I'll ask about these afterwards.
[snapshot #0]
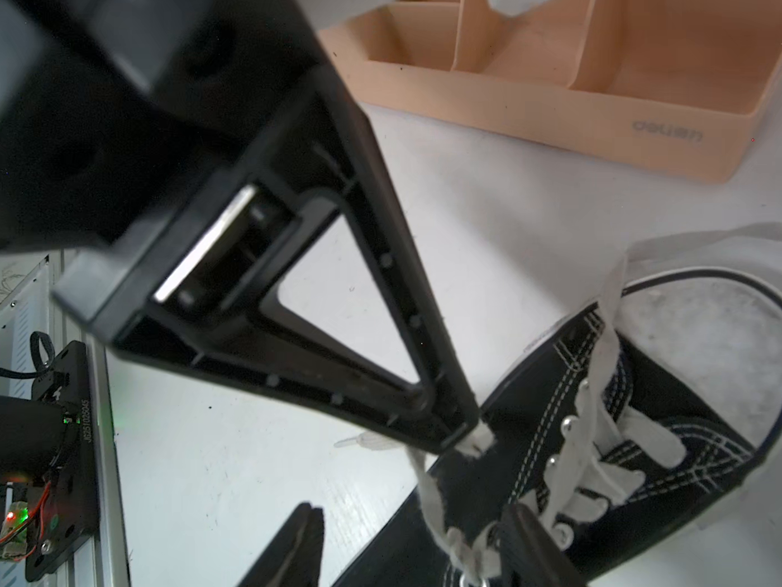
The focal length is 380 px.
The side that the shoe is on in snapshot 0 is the right.
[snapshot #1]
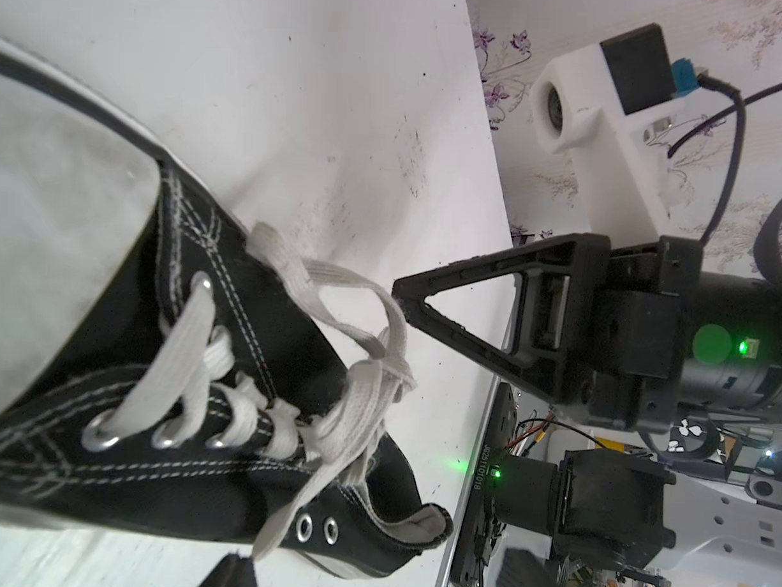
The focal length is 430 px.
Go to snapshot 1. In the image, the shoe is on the left.
